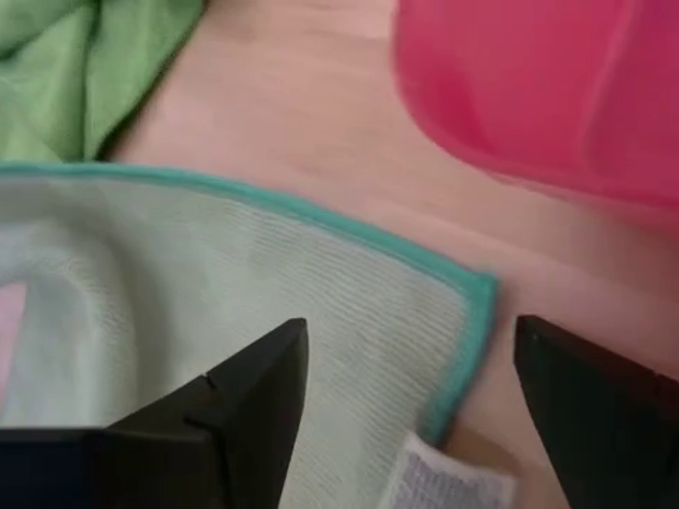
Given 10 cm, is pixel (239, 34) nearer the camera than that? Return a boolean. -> false
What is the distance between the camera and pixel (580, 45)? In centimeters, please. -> 10.2 cm
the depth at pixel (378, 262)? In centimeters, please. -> 13.2 cm
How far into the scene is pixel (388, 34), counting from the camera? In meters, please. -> 0.138 m
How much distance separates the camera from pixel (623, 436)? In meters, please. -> 0.065 m
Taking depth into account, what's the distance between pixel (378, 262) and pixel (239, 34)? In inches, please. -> 4.5 in
